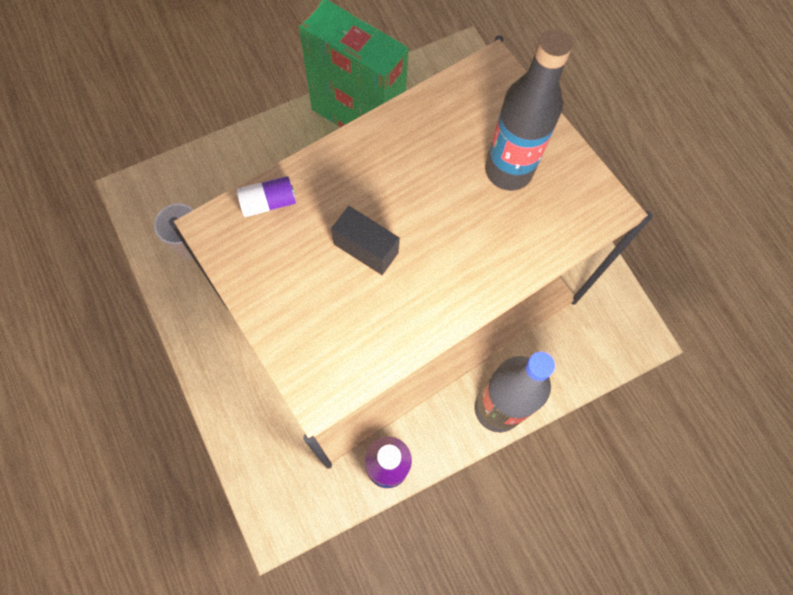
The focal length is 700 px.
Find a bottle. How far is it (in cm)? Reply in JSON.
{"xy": [515, 392], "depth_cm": 87.6}
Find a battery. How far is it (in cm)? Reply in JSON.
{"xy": [266, 196], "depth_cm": 79.4}
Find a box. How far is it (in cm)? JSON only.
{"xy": [349, 64], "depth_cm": 104.3}
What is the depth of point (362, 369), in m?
0.77
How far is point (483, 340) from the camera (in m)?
1.11
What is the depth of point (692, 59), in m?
2.06
